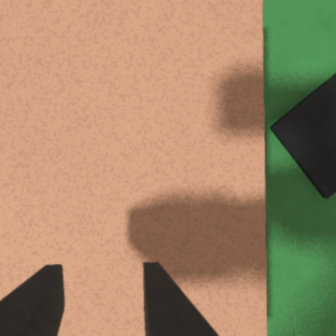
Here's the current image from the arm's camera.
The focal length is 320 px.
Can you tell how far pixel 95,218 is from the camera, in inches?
Roughly 6.2 inches
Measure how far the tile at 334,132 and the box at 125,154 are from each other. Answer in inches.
Roughly 7.1 inches
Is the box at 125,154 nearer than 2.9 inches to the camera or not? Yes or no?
No
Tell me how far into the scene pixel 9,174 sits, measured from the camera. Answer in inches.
Roughly 5.9 inches
